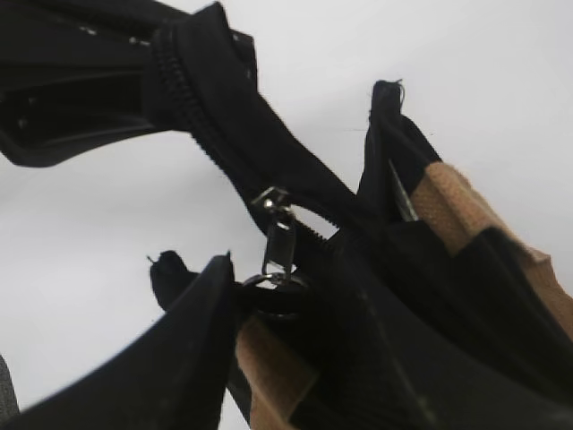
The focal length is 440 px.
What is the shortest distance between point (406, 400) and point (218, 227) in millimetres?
296

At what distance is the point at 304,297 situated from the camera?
0.13 m

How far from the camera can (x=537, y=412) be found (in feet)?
0.19

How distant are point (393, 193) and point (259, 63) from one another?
0.924ft

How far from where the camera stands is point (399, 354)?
7.4 centimetres

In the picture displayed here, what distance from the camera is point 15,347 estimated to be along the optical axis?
1.101 feet

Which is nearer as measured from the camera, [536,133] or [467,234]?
[467,234]

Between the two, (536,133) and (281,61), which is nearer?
(536,133)

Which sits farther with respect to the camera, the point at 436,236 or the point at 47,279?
the point at 47,279

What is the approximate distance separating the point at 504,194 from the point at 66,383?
34.6cm

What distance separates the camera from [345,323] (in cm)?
10.1

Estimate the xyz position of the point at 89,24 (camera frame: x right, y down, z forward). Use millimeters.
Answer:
(-58, -51, 129)

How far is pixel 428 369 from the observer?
69 millimetres

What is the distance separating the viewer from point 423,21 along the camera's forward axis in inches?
15.79

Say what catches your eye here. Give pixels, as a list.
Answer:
- zipper (276, 235)

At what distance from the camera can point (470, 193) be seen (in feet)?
0.46

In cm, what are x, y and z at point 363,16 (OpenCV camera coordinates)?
(7.0, -17.0, 41.4)

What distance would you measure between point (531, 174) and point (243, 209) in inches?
8.66
